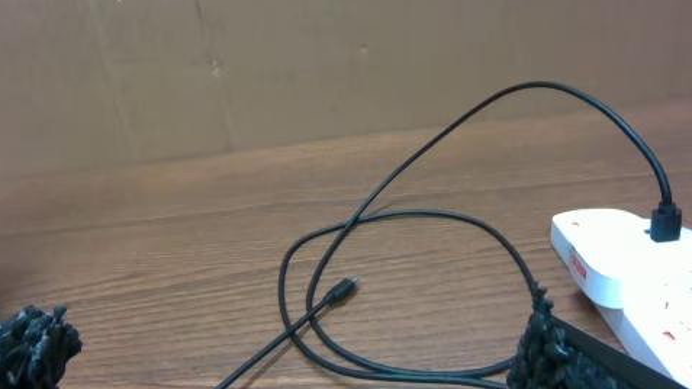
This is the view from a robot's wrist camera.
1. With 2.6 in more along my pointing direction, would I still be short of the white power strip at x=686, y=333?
yes
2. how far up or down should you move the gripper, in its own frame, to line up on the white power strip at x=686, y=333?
down: 4.7 in
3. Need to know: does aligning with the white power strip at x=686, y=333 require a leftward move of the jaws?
no
